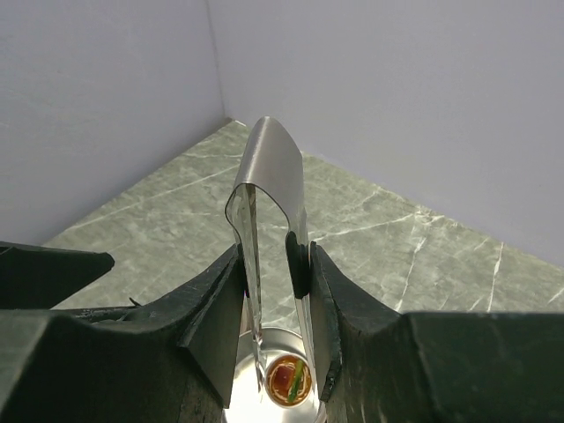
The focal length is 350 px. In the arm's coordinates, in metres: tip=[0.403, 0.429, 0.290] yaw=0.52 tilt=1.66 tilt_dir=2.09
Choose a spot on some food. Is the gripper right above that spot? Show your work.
Food: at (288, 376)
Spot straight below the gripper: (294, 391)
Gap right in the image ≈ -0.005 m
Gap up in the image ≈ 0.011 m
Image right, in the arm's axes = (cos(yaw), sin(yaw)) = (cos(0.52), sin(0.52)) = (0.868, 0.497)
Image up, in the arm's axes = (-sin(yaw), cos(yaw)) = (-0.497, 0.868)
Move = gap right × image right + gap up × image up = -0.005 × (0.868, 0.497) + 0.011 × (-0.497, 0.868) = (-0.010, 0.007) m
New position = tip + move = (0.403, 0.429) + (-0.010, 0.007) = (0.393, 0.436) m
Length of the move = √((-0.010)² + 0.007²) = 0.012 m
Lined up (within 0.02 m)? 0.012 < 0.02, so yes
